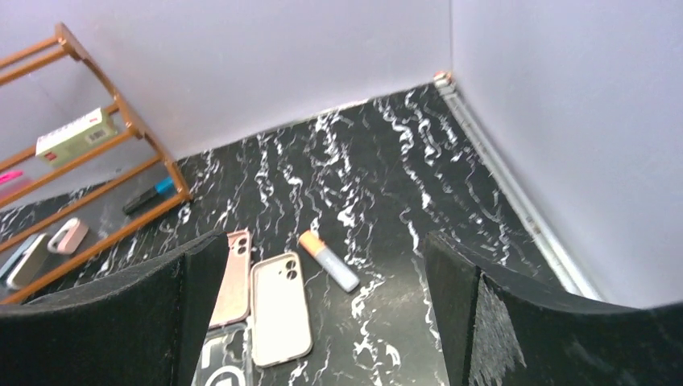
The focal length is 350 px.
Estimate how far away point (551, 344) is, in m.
0.06
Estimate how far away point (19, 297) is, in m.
0.58
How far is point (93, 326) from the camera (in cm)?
6.9
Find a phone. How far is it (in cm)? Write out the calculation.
Pixel: (280, 325)
Edges: (252, 313), (307, 305)
Apparent size = √((307 − 252)² + (313 − 305)²) = 56 px
Real size ≈ 7.9 cm
Distance = focal length × real size ÷ apparent size = 350 × 7.9 ÷ 56 = 49.4 cm
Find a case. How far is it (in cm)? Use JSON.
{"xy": [224, 365], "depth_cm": 44.3}
